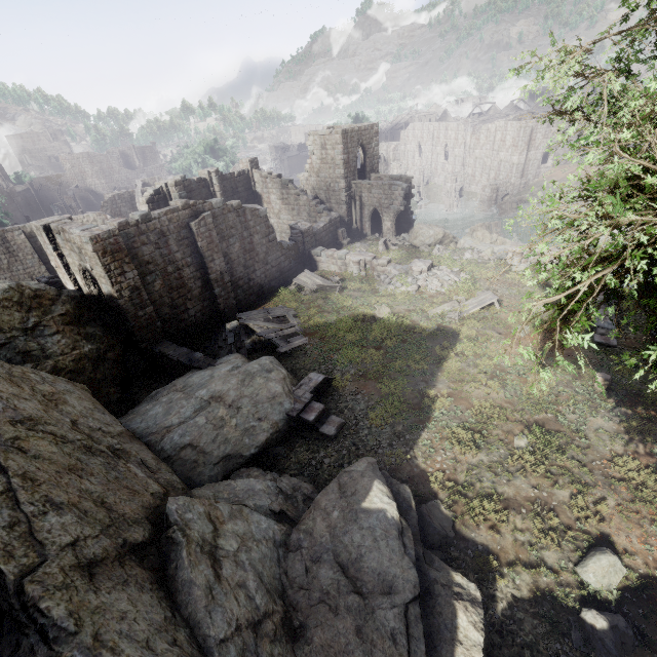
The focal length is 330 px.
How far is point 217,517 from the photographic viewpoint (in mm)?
7664

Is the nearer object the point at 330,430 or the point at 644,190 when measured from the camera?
the point at 644,190

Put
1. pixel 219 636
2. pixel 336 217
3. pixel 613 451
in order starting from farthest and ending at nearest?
pixel 336 217, pixel 613 451, pixel 219 636

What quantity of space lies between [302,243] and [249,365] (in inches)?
602

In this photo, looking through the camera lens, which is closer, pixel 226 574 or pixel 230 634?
pixel 230 634

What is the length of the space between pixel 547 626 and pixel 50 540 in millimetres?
9608

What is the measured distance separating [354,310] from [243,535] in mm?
14347

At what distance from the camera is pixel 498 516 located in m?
8.77

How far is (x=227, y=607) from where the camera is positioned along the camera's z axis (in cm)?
570

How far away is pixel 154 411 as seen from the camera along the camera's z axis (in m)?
12.4

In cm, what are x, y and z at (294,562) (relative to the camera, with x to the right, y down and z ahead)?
(-77, 520, 731)

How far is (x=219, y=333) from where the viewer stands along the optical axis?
62.8ft

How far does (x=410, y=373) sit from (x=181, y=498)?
9981mm

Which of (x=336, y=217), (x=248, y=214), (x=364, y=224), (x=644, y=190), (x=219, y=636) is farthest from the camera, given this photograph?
(x=364, y=224)

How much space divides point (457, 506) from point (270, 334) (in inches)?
460

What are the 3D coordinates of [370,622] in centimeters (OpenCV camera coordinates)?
(77, 546, 610)

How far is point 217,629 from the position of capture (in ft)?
17.5

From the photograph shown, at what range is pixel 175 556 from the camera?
20.5 feet

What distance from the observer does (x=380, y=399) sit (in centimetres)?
1305

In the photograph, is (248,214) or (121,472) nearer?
(121,472)

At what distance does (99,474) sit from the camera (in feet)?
24.3

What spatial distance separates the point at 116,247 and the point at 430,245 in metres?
23.0

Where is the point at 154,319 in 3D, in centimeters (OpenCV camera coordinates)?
(-910, -46, 1717)
